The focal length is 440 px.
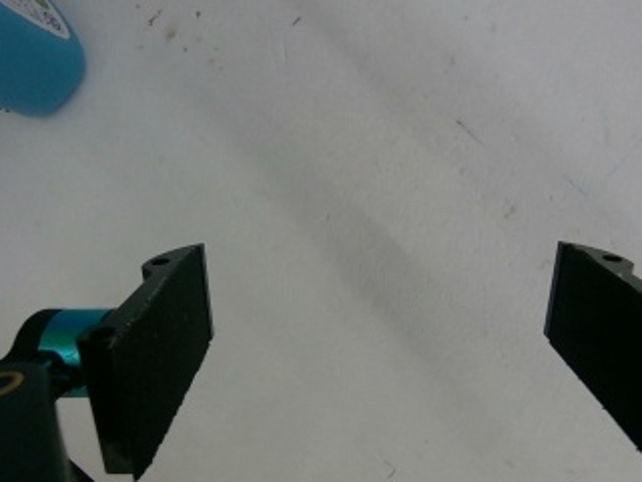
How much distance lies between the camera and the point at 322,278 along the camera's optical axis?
19.9cm

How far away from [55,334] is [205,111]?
0.472ft

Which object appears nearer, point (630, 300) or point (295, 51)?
point (630, 300)

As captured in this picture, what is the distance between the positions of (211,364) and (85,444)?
7.5cm

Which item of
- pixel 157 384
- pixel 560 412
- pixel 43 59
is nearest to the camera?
pixel 157 384

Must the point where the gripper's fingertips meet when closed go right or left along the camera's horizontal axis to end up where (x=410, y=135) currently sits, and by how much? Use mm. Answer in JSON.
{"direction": "right", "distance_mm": 28}

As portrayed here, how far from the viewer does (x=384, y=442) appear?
0.201m

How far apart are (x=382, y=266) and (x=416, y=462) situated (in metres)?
0.093

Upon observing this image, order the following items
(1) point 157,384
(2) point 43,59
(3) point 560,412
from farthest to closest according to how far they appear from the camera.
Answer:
(3) point 560,412 → (2) point 43,59 → (1) point 157,384

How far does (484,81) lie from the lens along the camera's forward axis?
0.620 feet

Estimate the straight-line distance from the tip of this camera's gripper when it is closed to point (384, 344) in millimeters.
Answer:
97

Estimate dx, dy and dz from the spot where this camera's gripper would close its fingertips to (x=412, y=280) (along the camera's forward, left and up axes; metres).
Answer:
(0.084, -0.029, -0.011)

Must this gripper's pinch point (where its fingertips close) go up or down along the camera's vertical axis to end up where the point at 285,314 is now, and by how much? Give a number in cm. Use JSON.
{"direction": "down", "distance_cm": 2.7}

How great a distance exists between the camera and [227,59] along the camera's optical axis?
0.644 ft

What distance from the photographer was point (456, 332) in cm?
19.6

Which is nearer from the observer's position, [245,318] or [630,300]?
[630,300]

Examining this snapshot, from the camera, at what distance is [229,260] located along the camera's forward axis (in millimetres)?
201

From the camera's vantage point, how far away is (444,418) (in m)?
0.198

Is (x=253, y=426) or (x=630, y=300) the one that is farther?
(x=253, y=426)

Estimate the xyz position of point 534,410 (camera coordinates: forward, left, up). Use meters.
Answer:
(0.195, -0.097, -0.077)

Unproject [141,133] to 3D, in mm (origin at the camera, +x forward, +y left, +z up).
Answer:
(201, 82, 49)

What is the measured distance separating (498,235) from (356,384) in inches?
3.67

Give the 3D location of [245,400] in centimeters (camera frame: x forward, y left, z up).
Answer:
(20.5, 3.5, -7.5)

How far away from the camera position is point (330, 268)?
0.198 meters

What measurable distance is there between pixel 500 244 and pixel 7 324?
0.768 ft

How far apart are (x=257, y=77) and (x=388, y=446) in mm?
179

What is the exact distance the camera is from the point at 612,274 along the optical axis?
8.2 cm
